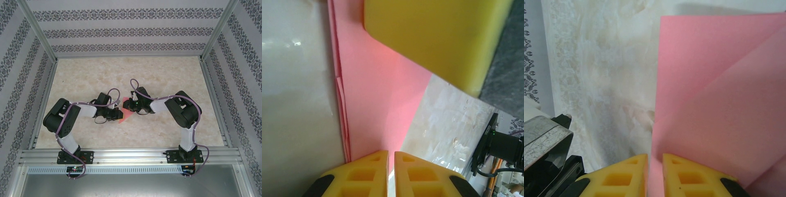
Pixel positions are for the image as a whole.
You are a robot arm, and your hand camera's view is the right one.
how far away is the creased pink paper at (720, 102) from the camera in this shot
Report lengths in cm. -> Around 6.5 cm.
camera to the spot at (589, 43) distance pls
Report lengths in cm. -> The depth is 17.9 cm.
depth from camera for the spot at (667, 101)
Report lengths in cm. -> About 8.7 cm.
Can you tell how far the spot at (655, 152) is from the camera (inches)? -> About 4.0 in from the camera.
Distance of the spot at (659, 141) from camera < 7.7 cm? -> No
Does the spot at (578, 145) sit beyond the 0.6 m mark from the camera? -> No
